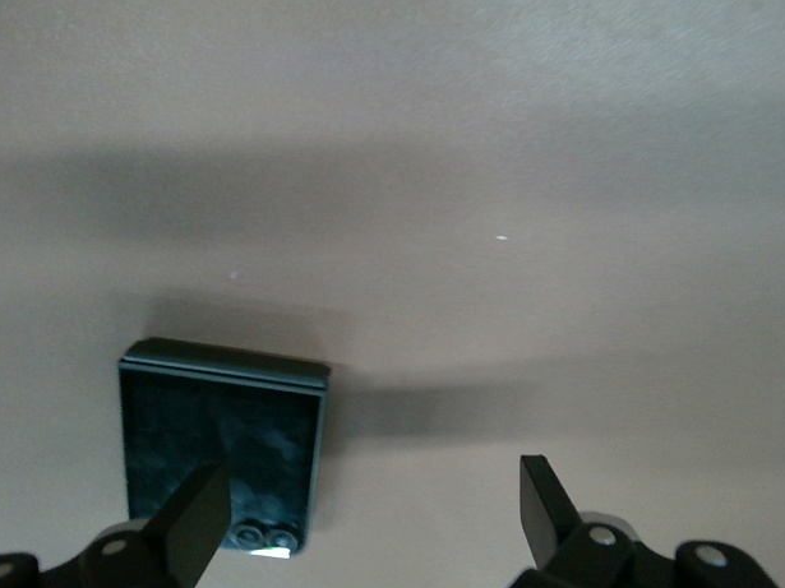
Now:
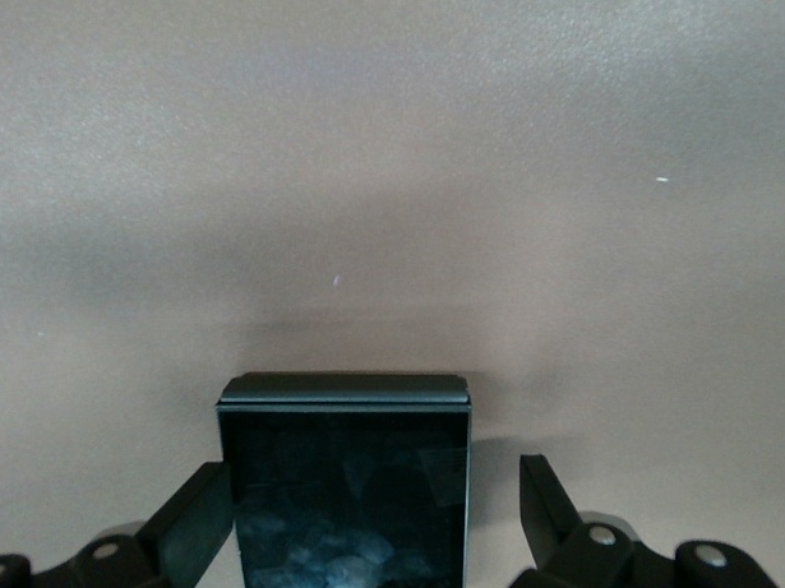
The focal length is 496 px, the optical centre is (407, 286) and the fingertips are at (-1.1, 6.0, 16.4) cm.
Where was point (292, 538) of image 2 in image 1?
[172, 475]
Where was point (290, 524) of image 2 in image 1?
[171, 464]
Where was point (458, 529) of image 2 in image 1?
[306, 486]
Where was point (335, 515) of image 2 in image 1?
[208, 462]
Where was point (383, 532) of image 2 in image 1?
[246, 480]
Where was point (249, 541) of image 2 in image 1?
[136, 473]
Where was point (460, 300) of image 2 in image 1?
[332, 305]
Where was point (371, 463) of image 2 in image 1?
[241, 424]
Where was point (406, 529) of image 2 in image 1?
[265, 480]
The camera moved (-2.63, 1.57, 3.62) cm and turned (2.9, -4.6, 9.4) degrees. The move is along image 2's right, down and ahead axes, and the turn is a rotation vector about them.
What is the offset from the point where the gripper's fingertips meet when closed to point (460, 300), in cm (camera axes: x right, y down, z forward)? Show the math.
Match in image 1: (332, 305)
Lens distortion: small
Without the rotation = (332, 305) rotated by (-2.9, 4.6, -9.4) degrees = (378, 339)
Disparity in x = 378 - 460 = -82 px
Pixels from centre = 378 - 407 = -29 px
Depth = (focal length * move right - pixels from centre * move ahead) / disparity = (496 * (-2.63) - (-29) * 3.62) / (-82) = (-1304.48 - (-104.98)) / (-82) = -1199.5 / (-82) = 14.6 cm
Right of the camera = (x - centre x) * depth / focal length = (460 - 407) * 14.6 / 496 = 1.6 cm
Down from the camera = (y - centre y) * depth / focal length = (300 - 286) * 14.6 / 496 = 0.4 cm
From the fingertips = (right, down, depth) - fingertips = (1.6, 0.4, 14.6) - (-1.1, 6.0, 16.4) = (2.7, -5.6, -1.8) cm
Would closing now pinch that exact spot? no
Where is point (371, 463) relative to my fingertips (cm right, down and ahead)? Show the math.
Match in image 1: (241, 424)
Lens distortion: small
Without the rotation = (241, 424) rotated by (-2.9, 4.6, -9.4) degrees = (308, 470)
Disparity in x = 308 - 371 = -63 px
Pixels from centre = 308 - 407 = -99 px
Depth = (focal length * move right - pixels from centre * move ahead) / disparity = (496 * (-2.63) - (-99) * 3.62) / (-63) = (-1304.48 - (-358.38)) / (-63) = -946.1 / (-63) = 15.0 cm
Right of the camera = (x - centre x) * depth / focal length = (371 - 407) * 15.0 / 496 = -1.1 cm
Down from the camera = (y - centre y) * depth / focal length = (463 - 286) * 15.0 / 496 = 5.4 cm
From the fingertips = (right, down, depth) - fingertips = (-1.1, 5.4, 15.0) - (-1.1, 6.0, 16.4) = (0.0, -0.6, -1.4) cm
Would closing now pinch that exact spot? yes
